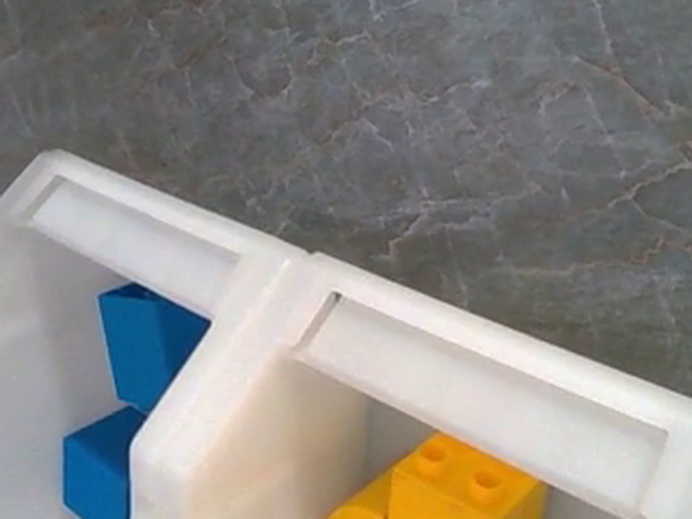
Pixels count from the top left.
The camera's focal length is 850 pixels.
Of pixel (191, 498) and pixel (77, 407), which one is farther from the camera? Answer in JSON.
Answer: {"result": "pixel (77, 407)"}
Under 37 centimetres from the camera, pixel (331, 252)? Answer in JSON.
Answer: {"result": true}
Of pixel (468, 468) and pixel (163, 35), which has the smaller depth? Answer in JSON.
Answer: {"result": "pixel (468, 468)"}
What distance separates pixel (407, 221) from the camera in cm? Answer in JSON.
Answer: {"result_cm": 24.7}
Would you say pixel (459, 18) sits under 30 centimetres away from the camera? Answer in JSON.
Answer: {"result": true}
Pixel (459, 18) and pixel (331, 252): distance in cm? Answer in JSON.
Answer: {"result_cm": 8.6}
